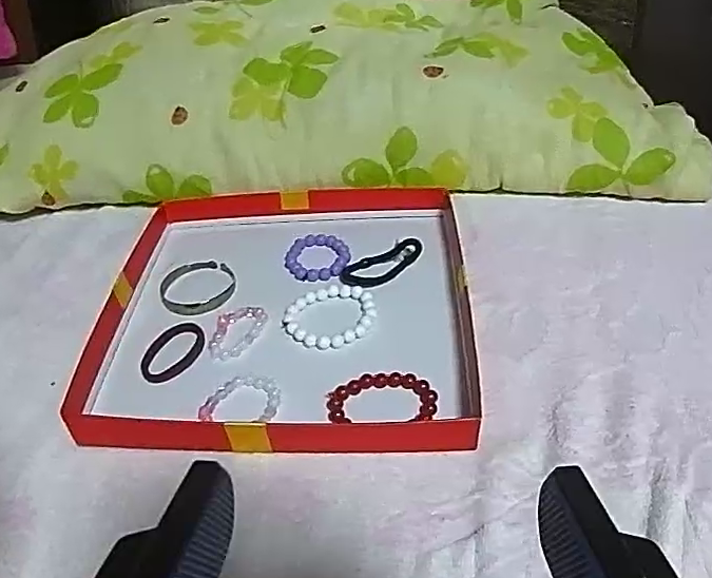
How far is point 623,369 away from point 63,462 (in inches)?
15.41

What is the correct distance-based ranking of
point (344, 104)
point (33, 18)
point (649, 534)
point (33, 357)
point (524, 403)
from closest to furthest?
point (649, 534) → point (524, 403) → point (33, 357) → point (344, 104) → point (33, 18)

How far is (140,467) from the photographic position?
1.260 ft

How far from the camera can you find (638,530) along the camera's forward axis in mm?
327

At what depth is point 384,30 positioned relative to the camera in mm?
720

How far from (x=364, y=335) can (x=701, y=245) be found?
339mm

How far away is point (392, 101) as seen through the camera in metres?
0.60

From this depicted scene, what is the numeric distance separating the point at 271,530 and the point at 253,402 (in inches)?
3.85

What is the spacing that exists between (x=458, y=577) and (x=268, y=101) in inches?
18.67

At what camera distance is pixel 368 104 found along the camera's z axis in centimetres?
60.3

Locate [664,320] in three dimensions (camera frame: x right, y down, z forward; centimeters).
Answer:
(24.3, 2.4, 47.2)

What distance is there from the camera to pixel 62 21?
107.7 centimetres

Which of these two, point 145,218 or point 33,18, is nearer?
point 145,218

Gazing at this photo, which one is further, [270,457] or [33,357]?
[33,357]

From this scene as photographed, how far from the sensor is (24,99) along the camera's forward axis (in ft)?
2.21

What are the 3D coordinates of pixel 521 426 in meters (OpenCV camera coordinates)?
(0.104, 0.087, 0.395)

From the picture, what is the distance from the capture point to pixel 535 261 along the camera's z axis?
0.54m
